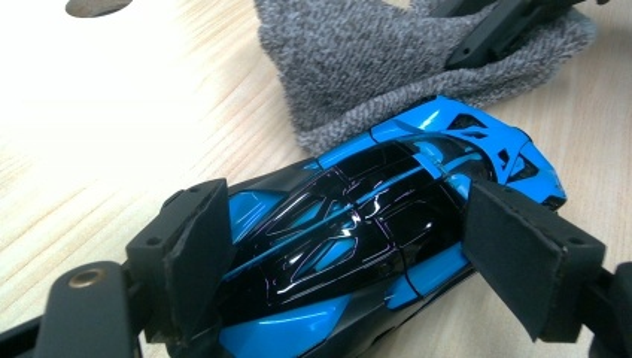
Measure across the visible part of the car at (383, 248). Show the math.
Real size ≈ 6.2 cm
Endpoints: (339, 146), (413, 315)
Apparent size = √((413 − 339)² + (315 − 146)²) = 184 px
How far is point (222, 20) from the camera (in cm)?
22.3
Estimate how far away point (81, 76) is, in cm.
19.0
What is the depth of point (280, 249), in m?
0.094
